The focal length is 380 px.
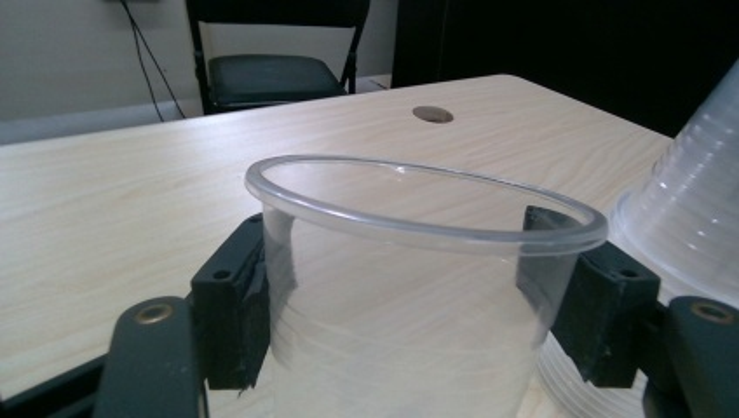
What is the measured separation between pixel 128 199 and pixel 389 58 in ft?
5.599

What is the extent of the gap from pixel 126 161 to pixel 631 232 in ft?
1.112

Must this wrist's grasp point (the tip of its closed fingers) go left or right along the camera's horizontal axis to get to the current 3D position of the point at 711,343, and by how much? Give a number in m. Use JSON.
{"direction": "right", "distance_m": 0.040}

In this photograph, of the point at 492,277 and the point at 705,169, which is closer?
the point at 492,277

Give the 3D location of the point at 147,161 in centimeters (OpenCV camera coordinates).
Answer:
(-18.1, -3.9, 30.6)

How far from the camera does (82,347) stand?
177mm

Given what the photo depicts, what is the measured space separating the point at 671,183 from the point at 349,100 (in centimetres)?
37.4

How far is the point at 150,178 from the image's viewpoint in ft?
0.946

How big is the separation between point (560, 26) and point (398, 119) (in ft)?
2.672

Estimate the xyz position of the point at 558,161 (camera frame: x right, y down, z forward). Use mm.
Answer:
(192, -49, 384)

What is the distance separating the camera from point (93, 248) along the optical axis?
22.6 cm

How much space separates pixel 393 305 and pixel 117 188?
11.25 inches

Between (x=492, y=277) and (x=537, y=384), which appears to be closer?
(x=492, y=277)

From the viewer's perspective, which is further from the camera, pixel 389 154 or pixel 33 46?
pixel 33 46

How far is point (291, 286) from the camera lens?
0.220 ft

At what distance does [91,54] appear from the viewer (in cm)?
111.7

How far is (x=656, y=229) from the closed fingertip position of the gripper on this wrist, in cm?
9.0

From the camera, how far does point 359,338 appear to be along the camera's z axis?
6.3cm

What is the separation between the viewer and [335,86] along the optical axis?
1.164 meters

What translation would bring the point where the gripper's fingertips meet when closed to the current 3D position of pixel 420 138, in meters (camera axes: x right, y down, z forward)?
(0.043, -0.081, 0.279)

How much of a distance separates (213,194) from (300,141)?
10.6cm

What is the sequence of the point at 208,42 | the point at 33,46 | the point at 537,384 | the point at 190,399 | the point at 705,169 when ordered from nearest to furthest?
the point at 190,399
the point at 705,169
the point at 537,384
the point at 33,46
the point at 208,42

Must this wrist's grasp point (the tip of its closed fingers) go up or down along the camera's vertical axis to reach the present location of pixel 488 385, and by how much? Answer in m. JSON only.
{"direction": "down", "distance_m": 0.024}

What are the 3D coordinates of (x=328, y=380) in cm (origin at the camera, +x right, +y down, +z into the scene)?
(-0.7, 3.1, 6.8)

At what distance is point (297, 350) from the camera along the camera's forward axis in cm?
7.0

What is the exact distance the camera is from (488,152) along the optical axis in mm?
385

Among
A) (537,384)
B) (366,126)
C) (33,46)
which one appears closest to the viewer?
(537,384)
